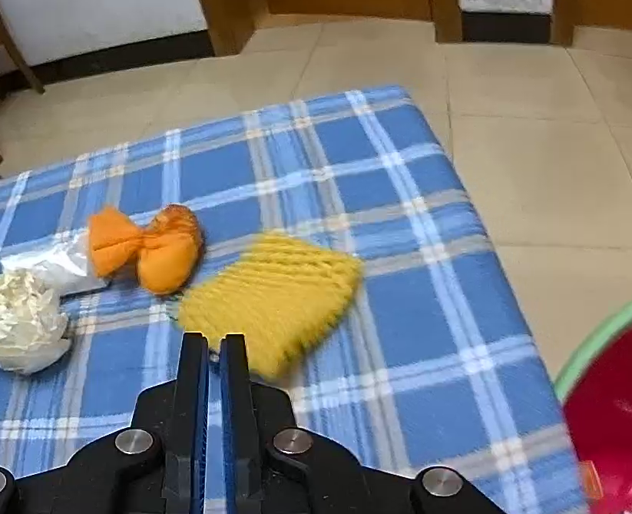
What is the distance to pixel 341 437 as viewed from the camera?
7.47 inches

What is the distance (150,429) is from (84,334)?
187mm

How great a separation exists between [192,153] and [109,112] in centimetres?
155.2

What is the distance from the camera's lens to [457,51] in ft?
5.014

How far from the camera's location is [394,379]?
204 millimetres

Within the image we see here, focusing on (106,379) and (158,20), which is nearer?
(106,379)

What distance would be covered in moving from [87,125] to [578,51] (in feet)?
6.215

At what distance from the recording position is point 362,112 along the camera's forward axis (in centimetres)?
34.9

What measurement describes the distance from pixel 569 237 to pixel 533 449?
2.974 ft

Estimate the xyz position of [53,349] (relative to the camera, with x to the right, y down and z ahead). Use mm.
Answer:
(-136, 51, 220)

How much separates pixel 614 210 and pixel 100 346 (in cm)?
111.2

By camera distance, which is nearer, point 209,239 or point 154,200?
point 209,239

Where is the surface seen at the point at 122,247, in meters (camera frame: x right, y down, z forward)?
(-0.106, -0.005, 0.247)

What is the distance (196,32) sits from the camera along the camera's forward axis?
68.46 inches

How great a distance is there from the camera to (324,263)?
0.766ft

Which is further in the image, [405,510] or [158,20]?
[158,20]

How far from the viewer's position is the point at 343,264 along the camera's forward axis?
0.778 ft

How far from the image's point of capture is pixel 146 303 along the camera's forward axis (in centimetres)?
25.5

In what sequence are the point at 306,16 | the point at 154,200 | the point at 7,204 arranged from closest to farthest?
the point at 154,200 < the point at 7,204 < the point at 306,16

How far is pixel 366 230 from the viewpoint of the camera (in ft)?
0.876

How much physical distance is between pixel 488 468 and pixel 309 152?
0.761 feet

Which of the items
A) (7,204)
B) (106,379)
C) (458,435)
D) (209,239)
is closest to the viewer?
(458,435)

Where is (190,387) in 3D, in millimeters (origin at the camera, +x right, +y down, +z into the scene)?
(-25, 27, 94)
